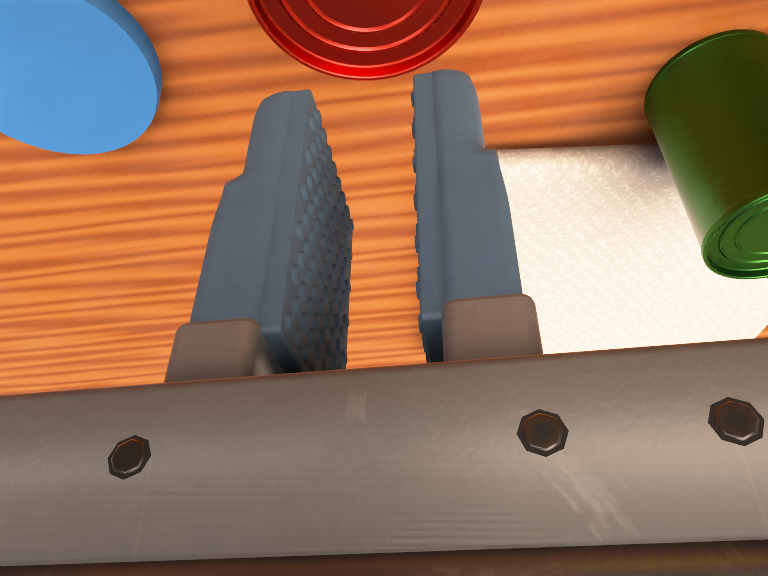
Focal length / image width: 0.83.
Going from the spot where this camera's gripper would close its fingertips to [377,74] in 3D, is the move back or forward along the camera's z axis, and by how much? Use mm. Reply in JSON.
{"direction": "forward", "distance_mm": 54}

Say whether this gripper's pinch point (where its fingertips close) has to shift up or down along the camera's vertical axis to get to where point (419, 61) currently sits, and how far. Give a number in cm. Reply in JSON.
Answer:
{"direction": "up", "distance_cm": 3.8}

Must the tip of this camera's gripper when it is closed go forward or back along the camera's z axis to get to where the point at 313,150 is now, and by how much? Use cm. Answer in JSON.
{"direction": "back", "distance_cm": 1.8}

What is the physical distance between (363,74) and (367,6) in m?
0.02

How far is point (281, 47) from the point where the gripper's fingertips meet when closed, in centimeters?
6.5

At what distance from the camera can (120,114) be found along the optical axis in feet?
0.94

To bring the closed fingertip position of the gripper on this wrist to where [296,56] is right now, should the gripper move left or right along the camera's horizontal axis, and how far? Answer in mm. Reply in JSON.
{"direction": "left", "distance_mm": 23}

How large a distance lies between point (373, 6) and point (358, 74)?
0.065 feet

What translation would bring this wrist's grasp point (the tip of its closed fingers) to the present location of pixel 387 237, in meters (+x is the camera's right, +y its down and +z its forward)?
(0.003, -0.005, 0.257)

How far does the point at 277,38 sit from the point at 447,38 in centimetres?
4.6

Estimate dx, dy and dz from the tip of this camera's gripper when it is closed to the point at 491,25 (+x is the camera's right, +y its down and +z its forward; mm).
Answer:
(46, -85, 142)

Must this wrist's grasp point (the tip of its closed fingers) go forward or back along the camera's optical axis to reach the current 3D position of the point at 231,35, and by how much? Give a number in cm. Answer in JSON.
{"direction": "forward", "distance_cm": 14.1}

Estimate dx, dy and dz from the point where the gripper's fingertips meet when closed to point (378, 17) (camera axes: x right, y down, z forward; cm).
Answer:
(-0.1, -4.7, 4.3)

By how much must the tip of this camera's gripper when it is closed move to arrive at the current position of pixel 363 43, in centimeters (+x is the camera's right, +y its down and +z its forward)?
(-0.5, -4.2, 4.9)

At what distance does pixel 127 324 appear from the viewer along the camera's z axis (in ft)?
1.49

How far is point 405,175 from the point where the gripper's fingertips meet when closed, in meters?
0.22

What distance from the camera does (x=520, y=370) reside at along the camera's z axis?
2.63 inches

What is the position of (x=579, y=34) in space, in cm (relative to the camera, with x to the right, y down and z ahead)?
(8.4, -10.9, 27.7)

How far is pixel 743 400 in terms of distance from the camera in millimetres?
61

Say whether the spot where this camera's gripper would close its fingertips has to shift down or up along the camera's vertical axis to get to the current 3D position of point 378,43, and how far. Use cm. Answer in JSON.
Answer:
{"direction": "up", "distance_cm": 4.2}
